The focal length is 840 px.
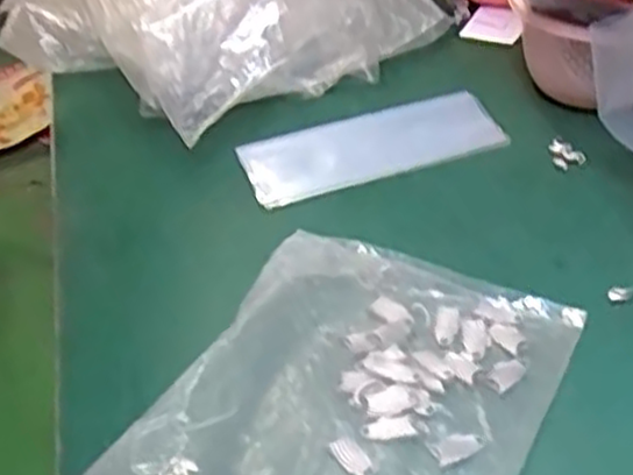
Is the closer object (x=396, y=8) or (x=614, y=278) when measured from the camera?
(x=614, y=278)

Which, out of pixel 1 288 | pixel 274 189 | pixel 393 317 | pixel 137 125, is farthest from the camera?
pixel 1 288

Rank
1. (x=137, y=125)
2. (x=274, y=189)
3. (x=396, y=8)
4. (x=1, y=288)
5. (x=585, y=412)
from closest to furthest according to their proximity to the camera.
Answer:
(x=585, y=412)
(x=274, y=189)
(x=137, y=125)
(x=396, y=8)
(x=1, y=288)

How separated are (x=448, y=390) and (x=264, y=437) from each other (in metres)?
0.105

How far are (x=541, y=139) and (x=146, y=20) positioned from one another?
31.1 cm

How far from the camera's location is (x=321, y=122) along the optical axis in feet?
2.223

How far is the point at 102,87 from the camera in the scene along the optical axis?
2.417 ft

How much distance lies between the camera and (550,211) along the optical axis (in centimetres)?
59.7

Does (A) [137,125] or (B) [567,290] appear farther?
(A) [137,125]

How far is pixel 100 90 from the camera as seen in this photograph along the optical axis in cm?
74.0

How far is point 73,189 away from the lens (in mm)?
661

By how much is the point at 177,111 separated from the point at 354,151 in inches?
5.29

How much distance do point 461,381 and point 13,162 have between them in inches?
61.32

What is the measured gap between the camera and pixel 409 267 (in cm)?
53.6

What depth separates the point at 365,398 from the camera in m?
0.470

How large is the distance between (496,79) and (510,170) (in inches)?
5.05

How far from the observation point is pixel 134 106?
0.703 m

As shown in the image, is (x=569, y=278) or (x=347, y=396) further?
(x=569, y=278)

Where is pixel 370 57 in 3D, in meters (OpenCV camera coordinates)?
(0.047, -0.157, 0.737)

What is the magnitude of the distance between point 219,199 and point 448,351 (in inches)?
8.86

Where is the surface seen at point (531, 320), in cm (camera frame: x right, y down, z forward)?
(13.1, 5.1, 50.5)

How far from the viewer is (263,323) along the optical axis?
1.453 feet

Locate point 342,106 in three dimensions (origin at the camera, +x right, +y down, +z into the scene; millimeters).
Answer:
(22, -107, 690)
